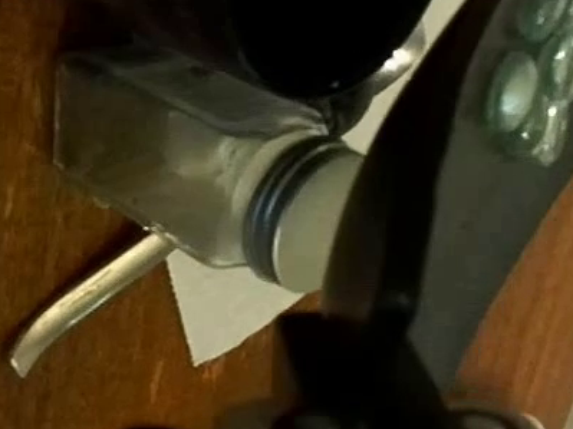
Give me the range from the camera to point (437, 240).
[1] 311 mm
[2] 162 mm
2
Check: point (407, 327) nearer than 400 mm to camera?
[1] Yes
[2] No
1
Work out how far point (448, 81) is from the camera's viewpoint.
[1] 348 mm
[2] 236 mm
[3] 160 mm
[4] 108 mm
3
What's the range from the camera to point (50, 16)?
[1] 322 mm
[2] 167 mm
1
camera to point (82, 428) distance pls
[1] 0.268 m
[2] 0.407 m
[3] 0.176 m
2
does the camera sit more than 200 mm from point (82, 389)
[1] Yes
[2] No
1
